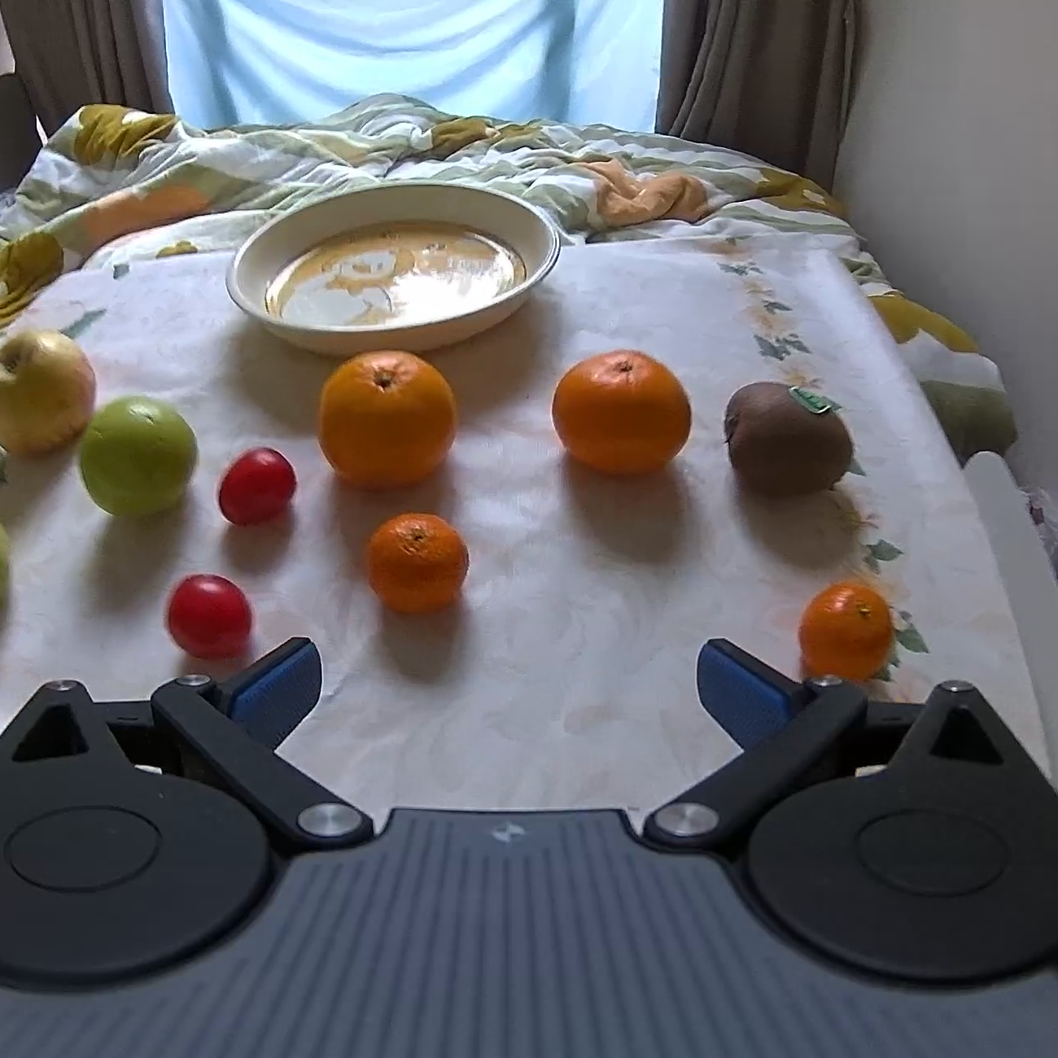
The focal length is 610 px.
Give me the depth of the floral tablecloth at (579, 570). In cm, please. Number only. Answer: 22.5
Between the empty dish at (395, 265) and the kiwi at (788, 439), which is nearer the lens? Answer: kiwi
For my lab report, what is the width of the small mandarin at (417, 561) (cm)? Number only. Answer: 3.5
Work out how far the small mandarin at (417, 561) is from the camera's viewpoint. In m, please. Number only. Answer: 0.197
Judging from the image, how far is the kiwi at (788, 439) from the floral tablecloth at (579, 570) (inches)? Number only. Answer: 4.0
